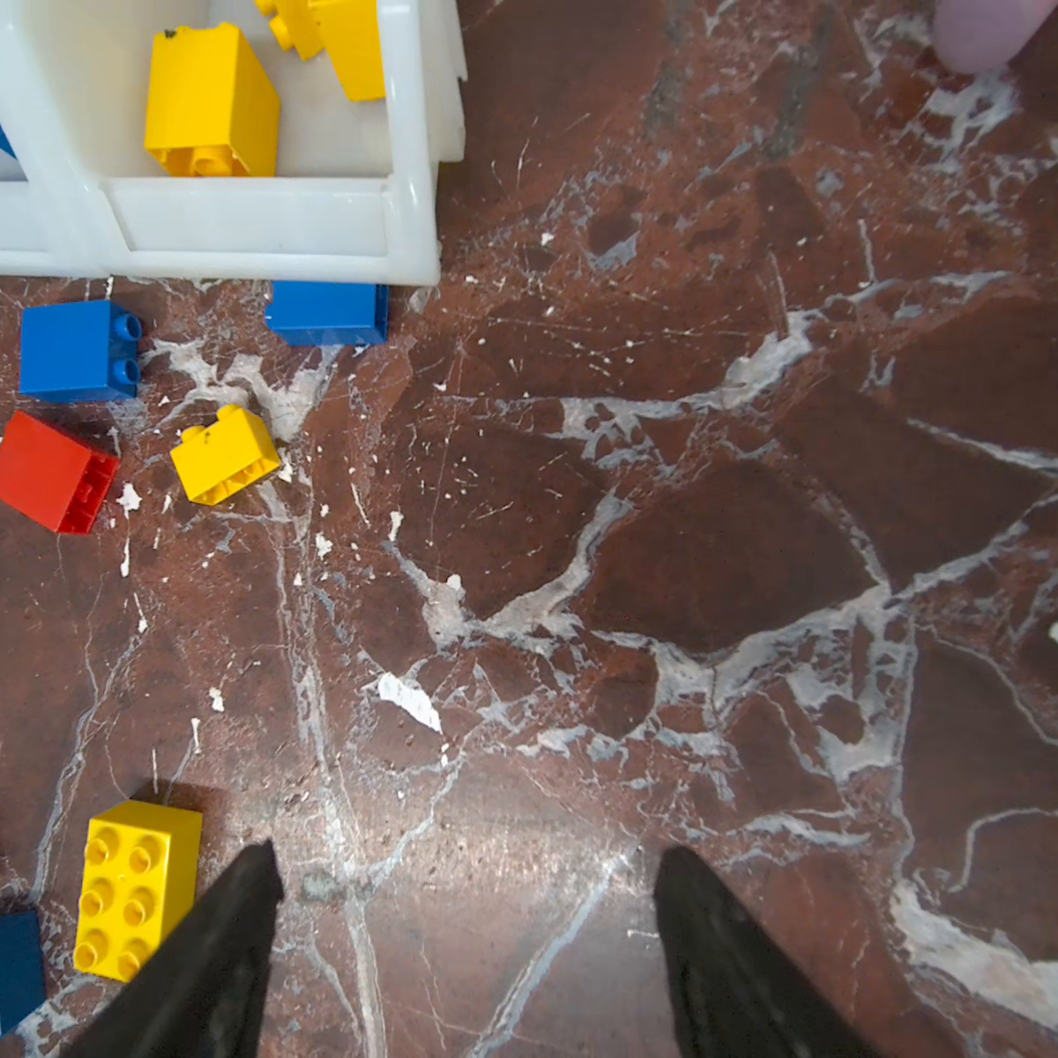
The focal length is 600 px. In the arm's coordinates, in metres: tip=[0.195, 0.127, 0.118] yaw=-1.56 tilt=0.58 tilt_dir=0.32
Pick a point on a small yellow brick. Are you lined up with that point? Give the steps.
Small yellow brick: at (142, 839)
Where the gripper would land: (519, 717)
Offset right in the image ≈ -0.128 m
Offset up in the image ≈ -0.039 m
Image right, in the arm's axes = (cos(yaw), sin(yaw)) = (cos(-1.56), sin(-1.56)) = (0.011, -1.000)
Image up, in the arm's axes = (-sin(yaw), cos(yaw)) = (1.000, 0.011)
Move = offset right · image right + offset up · image up = -0.128 · (0.011, -1.000) + (-0.039) · (1.000, 0.011) = (-0.040, 0.128) m
Goal = tip + move = (0.195, 0.127) + (-0.040, 0.128) = (0.155, 0.255) m
Distance to move = √((-0.040)² + 0.128²) = 0.134 m
Lined up (within 0.02 m)? 0.134 ≥ 0.02, so no
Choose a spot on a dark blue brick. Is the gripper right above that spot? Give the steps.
Dark blue brick: at (318, 314)
Where the gripper would land: (519, 717)
Offset right in the image ≈ -0.068 m
Offset up in the image ≈ 0.131 m
Image right, in the arm's axes = (cos(yaw), sin(yaw)) = (cos(-1.56), sin(-1.56)) = (0.011, -1.000)
Image up, in the arm's axes = (-sin(yaw), cos(yaw)) = (1.000, 0.011)
Move = offset right · image right + offset up · image up = -0.068 · (0.011, -1.000) + 0.131 · (1.000, 0.011) = (0.130, 0.069) m
Goal = tip + move = (0.195, 0.127) + (0.130, 0.069) = (0.325, 0.196) m
Distance to move = √(0.130² + 0.069²) = 0.147 m
Lined up (within 0.02 m)? 0.147 ≥ 0.02, so no
